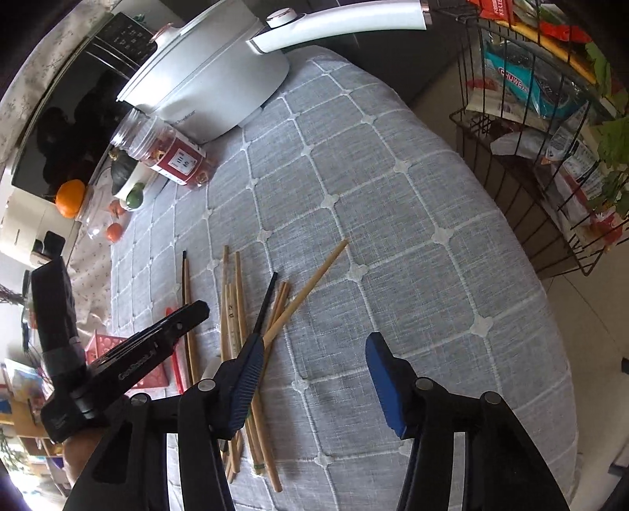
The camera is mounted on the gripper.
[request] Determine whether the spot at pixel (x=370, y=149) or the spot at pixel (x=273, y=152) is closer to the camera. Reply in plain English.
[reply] Looks like the spot at pixel (x=370, y=149).
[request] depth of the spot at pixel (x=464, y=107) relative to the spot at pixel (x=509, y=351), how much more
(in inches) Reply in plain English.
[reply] It's 4.5 inches deeper.
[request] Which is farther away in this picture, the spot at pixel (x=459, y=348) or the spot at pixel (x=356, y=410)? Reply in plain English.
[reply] the spot at pixel (x=356, y=410)
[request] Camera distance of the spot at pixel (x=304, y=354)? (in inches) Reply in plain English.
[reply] About 7.3 inches from the camera.
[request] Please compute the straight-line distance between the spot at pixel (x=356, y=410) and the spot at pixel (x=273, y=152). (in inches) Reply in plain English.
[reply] I'd say 10.6 inches.
